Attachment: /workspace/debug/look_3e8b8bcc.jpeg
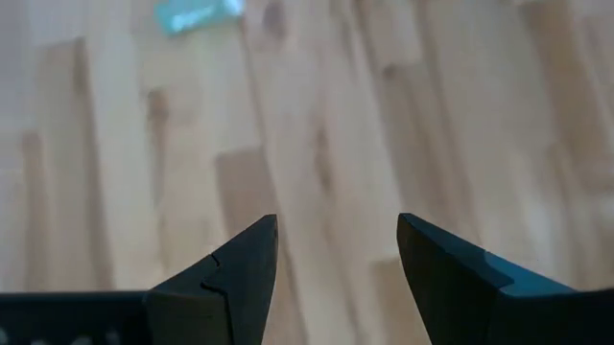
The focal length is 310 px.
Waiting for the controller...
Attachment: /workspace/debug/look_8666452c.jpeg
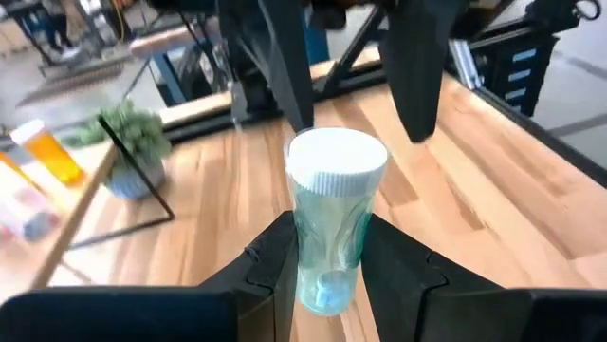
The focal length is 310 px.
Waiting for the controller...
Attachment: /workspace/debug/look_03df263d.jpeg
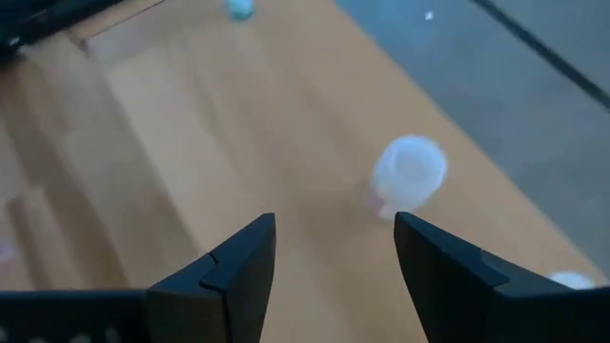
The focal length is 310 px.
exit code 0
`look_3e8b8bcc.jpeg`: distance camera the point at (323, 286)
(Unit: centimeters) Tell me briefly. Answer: Roughly 22.3 centimeters from the viewpoint.
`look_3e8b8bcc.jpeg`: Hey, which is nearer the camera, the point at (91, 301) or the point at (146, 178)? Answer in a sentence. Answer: It looks like the point at (91, 301) is nearer.
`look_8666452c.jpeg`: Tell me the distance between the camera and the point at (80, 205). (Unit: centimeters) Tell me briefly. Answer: Roughly 28.4 centimeters from the viewpoint.
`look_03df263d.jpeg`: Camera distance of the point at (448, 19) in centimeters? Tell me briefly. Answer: 140.4 centimeters.
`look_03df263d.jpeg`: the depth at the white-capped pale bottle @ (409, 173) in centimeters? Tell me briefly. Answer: Maybe 15.2 centimeters.
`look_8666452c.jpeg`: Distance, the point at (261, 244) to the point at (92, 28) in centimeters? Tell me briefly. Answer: 613.0 centimeters
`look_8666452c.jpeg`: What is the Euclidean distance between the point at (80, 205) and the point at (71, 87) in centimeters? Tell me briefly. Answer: Around 465.8 centimeters, point to point.
